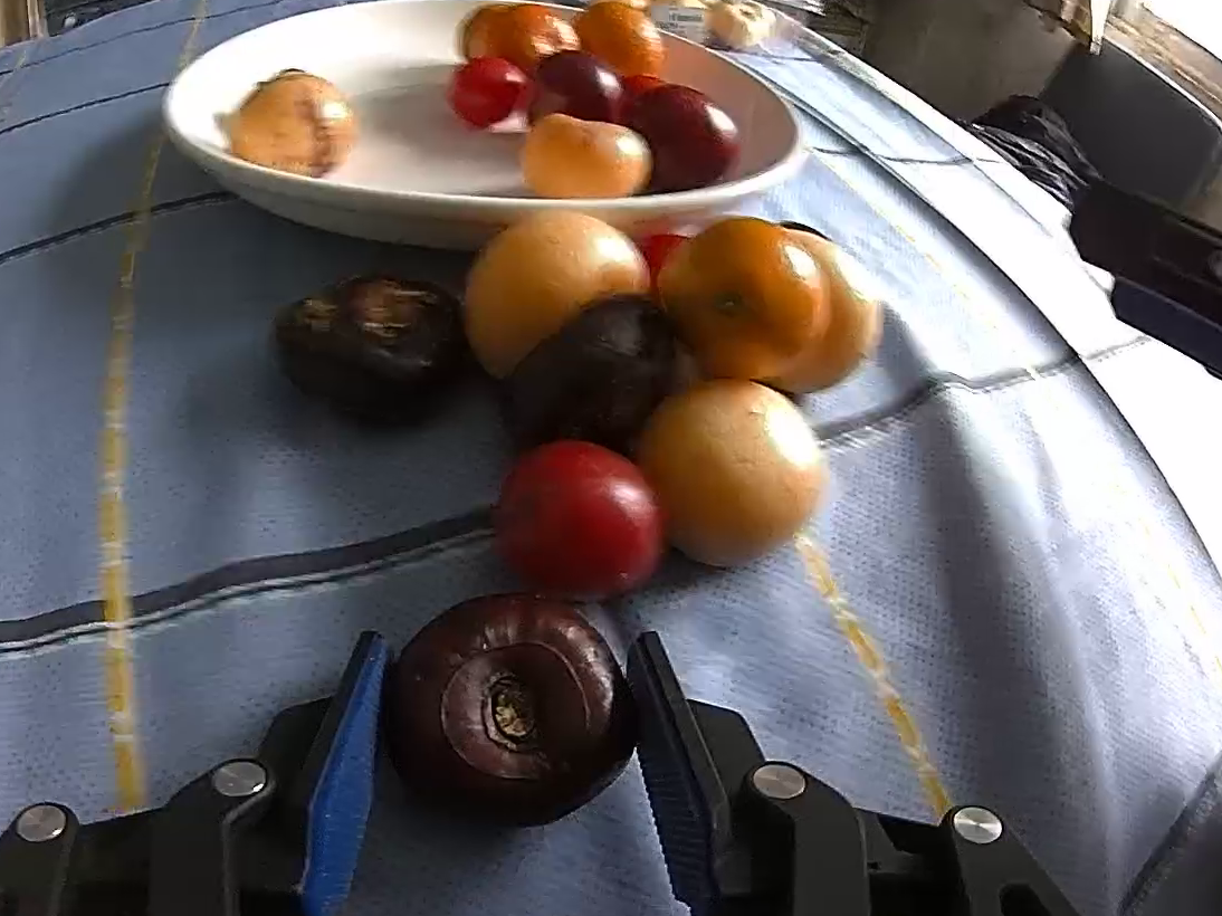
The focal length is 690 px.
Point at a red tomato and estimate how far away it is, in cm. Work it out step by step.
Location: (579, 524)
Edge pixels: (494, 519), (661, 519)
Size in pixels = 661 - 494 = 167 px
Real size ≈ 3.2 cm
Depth = focal length × real size / size in pixels = 690 × 3.2 / 167 = 13.2 cm
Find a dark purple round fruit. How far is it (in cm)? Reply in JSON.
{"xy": [505, 700], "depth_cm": 10.7}
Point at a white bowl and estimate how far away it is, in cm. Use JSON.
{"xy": [399, 35], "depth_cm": 30.9}
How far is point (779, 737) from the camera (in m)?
0.126
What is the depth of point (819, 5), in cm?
36.1
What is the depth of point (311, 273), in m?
0.200
